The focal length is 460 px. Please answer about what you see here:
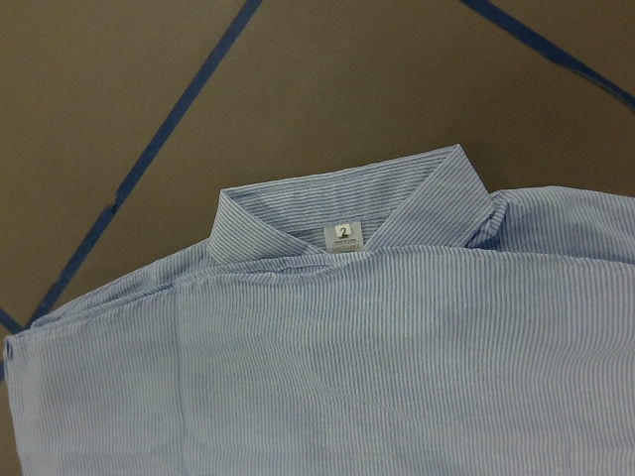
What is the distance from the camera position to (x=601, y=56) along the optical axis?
0.942 feet

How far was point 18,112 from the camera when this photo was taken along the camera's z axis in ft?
1.171

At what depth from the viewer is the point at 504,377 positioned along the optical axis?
0.261 metres

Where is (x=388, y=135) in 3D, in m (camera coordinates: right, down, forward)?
(0.047, -0.068, 0.309)

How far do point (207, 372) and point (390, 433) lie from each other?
127 millimetres

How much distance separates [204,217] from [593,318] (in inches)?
9.73

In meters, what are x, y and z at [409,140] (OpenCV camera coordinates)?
(0.061, -0.065, 0.307)

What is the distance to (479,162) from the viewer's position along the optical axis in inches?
11.79

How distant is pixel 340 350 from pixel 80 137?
0.250 metres

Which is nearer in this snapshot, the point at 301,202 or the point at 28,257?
the point at 301,202

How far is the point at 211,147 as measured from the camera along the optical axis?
12.94 inches

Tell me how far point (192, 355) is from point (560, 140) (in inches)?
11.03

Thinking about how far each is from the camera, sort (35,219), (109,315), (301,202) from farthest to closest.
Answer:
1. (35,219)
2. (109,315)
3. (301,202)

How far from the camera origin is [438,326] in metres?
0.264

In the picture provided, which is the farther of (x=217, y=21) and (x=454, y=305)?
(x=217, y=21)

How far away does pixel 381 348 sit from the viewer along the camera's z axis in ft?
0.897

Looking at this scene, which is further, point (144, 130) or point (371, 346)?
point (144, 130)

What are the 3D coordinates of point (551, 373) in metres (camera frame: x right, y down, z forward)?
(0.130, 0.077, 0.257)

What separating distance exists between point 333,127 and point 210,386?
0.197 m

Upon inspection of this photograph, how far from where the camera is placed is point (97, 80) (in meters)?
0.346

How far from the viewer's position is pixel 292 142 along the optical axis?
1.049 feet

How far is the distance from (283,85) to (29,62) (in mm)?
206

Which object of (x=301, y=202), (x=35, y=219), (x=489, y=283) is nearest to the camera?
(x=489, y=283)
